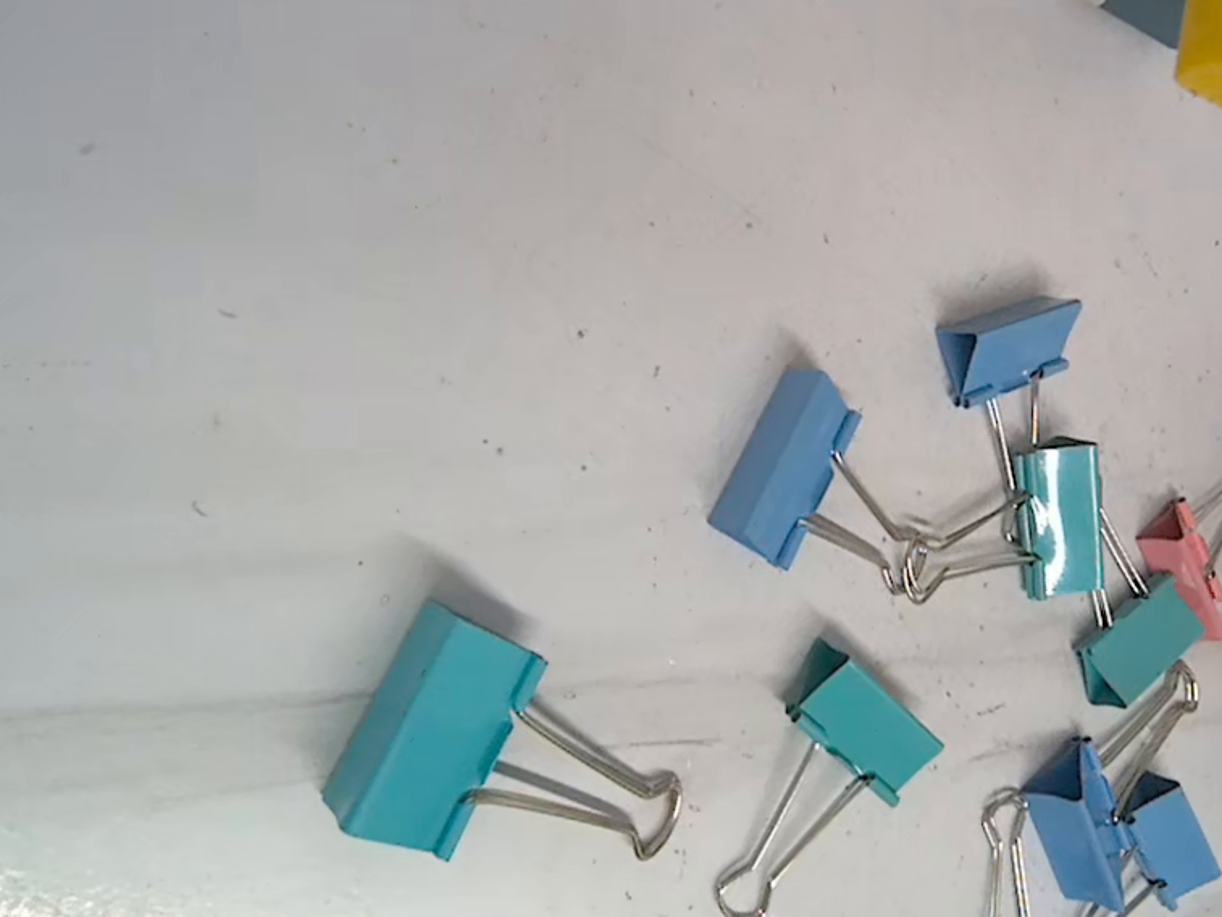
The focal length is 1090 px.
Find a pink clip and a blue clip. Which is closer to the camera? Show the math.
Pink clip: at (1177, 552), depth ≈ 42.4 cm
Blue clip: at (1004, 344), depth ≈ 36.6 cm
Depths: 36.6 < 42.4
Closer: blue clip
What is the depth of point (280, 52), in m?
0.25
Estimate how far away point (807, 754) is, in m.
0.34
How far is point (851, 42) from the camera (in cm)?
33.9
